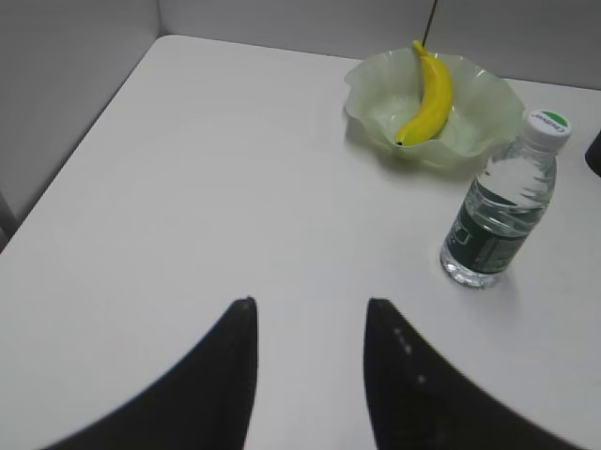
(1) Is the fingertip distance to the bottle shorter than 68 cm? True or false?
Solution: true
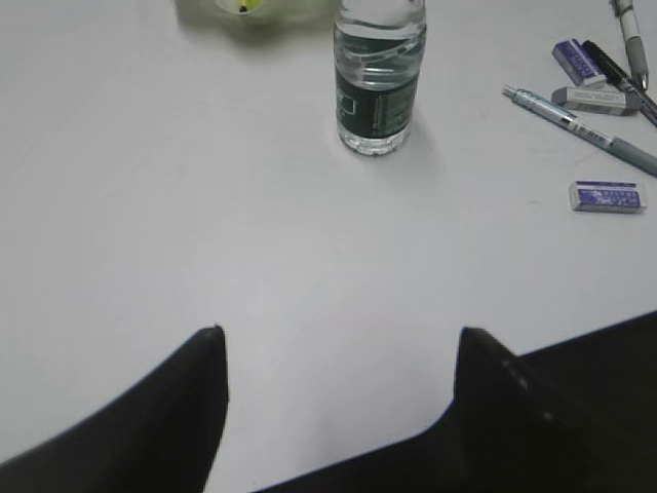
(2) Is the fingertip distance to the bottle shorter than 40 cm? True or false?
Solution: true
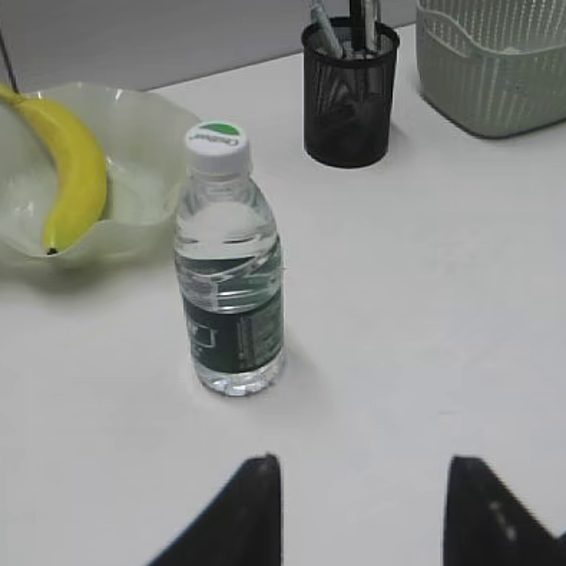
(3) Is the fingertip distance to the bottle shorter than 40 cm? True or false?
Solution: true
